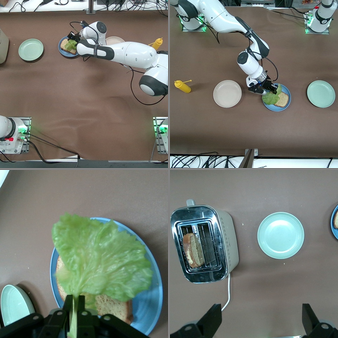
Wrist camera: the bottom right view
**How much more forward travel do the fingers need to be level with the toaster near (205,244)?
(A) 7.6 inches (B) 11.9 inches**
(B)

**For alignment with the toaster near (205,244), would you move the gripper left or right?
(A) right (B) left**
(B)

